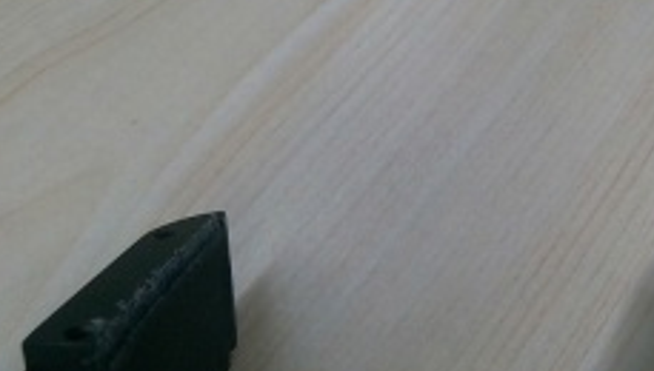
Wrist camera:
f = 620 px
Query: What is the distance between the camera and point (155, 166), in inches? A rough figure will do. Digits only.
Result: 5
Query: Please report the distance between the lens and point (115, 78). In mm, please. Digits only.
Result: 135
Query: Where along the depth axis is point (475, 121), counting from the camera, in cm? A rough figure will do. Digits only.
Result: 12
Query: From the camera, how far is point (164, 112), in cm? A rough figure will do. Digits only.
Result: 13
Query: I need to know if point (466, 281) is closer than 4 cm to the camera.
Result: No.
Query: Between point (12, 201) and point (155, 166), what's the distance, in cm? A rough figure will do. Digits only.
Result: 3
